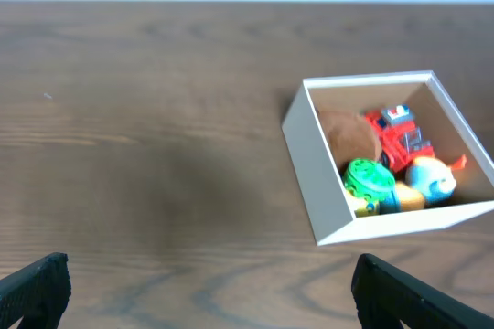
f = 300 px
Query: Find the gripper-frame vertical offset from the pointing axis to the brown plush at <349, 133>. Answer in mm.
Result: 52 mm down
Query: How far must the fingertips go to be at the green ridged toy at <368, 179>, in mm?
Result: 294 mm
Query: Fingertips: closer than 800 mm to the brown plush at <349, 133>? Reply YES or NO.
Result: YES
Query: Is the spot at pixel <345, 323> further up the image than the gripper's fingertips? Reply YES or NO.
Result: NO
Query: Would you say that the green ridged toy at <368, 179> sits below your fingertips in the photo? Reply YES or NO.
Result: NO
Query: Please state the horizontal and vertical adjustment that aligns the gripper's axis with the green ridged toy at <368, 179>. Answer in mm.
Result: 178 mm right and 87 mm down
